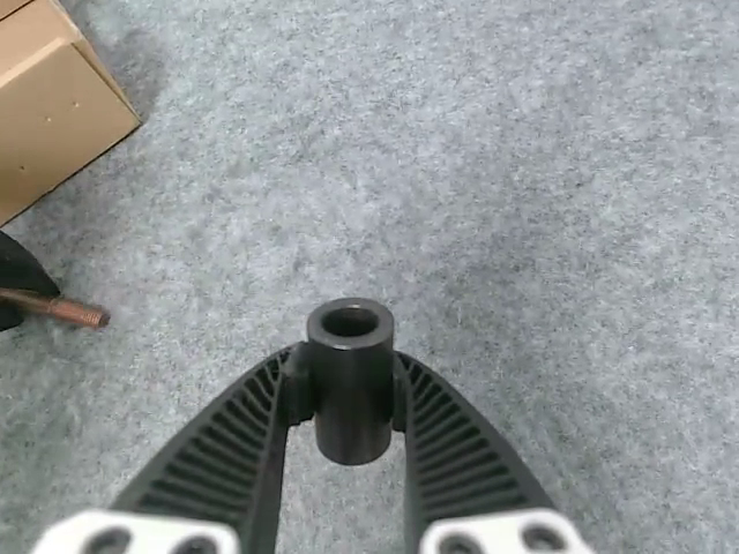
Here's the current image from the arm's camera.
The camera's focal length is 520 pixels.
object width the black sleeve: 2.5 cm
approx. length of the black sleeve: 4.1 cm
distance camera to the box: 28.1 cm
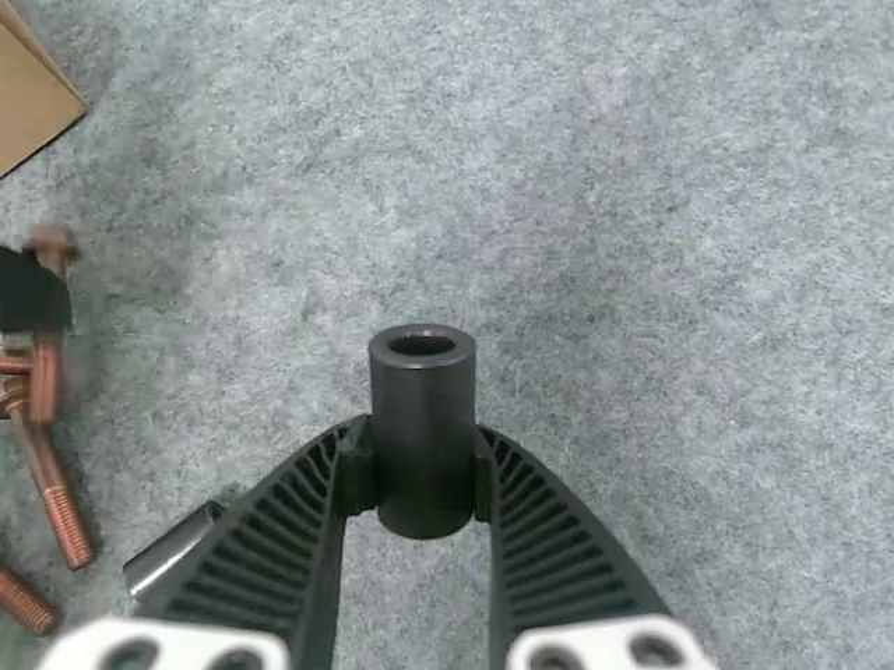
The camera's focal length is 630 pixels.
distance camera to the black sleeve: 11.0 cm
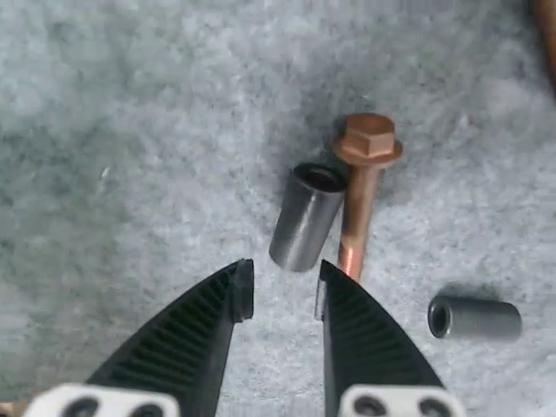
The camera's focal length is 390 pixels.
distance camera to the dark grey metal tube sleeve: 12.5 cm
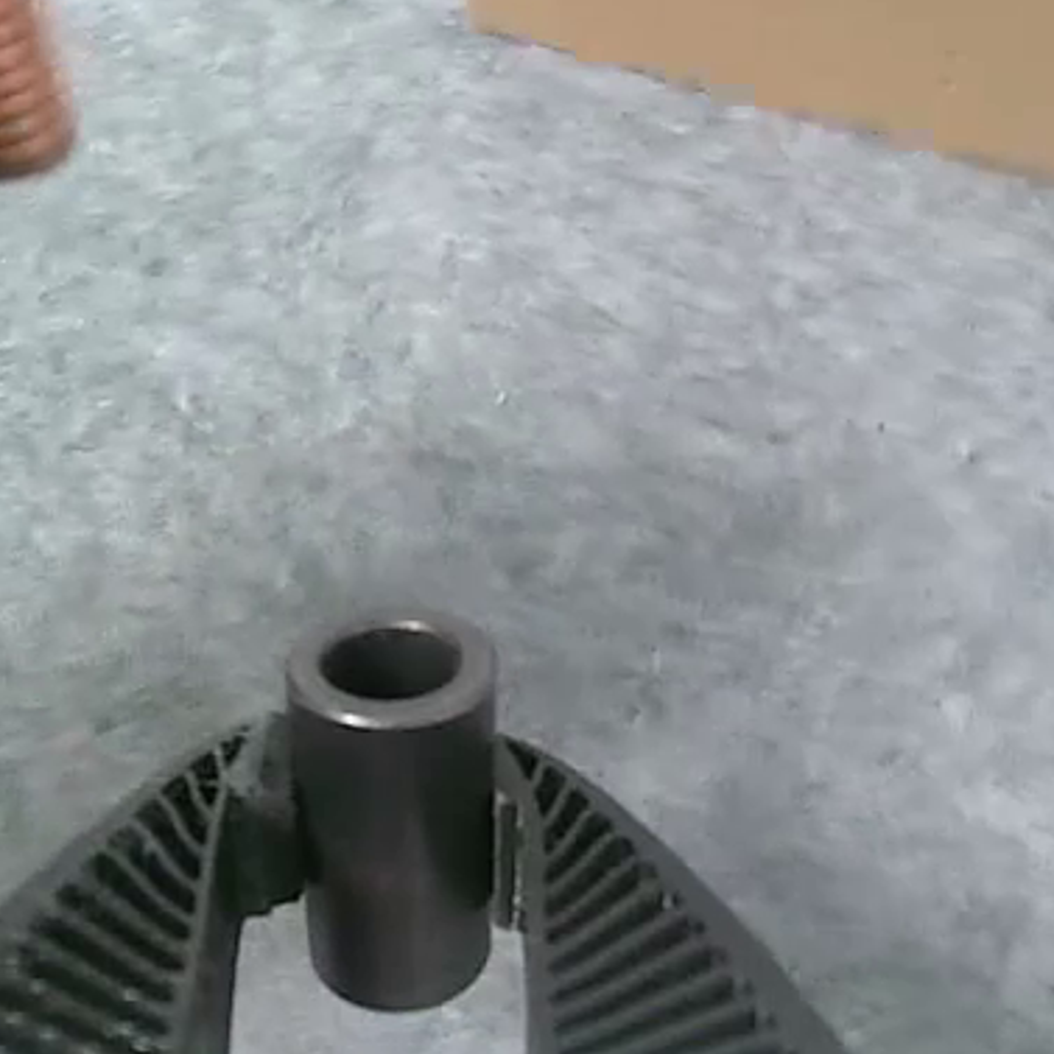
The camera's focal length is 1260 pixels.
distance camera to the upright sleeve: 12.1 cm
